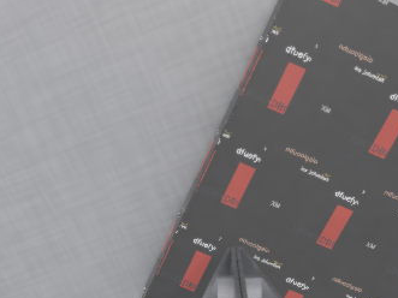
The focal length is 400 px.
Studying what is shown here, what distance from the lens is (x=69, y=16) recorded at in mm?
203

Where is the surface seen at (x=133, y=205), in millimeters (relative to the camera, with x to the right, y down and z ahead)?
(-37, 33, 233)

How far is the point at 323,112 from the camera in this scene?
18.7cm

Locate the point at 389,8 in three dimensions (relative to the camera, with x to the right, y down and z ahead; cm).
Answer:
(8.4, -6.2, 17.2)

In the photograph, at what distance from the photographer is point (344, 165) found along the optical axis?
19.5 cm

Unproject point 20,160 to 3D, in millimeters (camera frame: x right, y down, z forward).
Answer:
(-102, 6, 229)

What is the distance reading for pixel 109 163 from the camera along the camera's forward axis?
0.226 m

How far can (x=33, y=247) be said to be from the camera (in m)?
0.245

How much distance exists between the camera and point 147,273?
0.806 feet

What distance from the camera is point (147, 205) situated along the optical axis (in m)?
0.233

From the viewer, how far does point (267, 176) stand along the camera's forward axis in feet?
0.650

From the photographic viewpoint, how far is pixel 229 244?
0.210 metres
